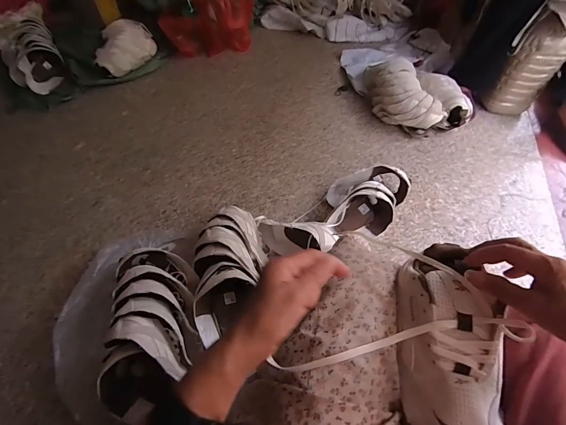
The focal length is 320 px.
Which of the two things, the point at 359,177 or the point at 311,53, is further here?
the point at 311,53

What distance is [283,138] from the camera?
1186 millimetres

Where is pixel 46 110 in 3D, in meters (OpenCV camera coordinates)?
(-0.884, -0.381, 1.192)

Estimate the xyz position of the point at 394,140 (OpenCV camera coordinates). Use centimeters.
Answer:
(40.8, -26.3, 116.8)

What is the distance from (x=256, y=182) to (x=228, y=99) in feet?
1.390

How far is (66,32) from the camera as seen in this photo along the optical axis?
1.622 m

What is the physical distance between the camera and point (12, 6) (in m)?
1.621

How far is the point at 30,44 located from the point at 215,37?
2.473 ft

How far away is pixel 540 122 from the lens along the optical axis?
50.66 inches

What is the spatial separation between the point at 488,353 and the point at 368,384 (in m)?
0.131

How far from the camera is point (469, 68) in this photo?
130.5 centimetres

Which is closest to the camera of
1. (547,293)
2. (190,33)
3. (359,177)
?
(547,293)

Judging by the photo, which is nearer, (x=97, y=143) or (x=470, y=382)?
(x=470, y=382)

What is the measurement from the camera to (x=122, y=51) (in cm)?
133.8

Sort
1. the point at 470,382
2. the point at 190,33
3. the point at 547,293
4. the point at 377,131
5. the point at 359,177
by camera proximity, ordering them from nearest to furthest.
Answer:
the point at 547,293
the point at 470,382
the point at 359,177
the point at 377,131
the point at 190,33

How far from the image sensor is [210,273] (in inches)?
28.68

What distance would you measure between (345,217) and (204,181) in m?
0.472

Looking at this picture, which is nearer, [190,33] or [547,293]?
[547,293]

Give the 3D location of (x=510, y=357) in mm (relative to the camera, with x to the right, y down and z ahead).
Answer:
(260, 166, 365)

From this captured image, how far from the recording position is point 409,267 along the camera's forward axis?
0.407 metres

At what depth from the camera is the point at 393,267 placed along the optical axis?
42.3cm

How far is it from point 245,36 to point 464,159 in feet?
3.736

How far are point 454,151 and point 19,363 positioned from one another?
138.2 cm
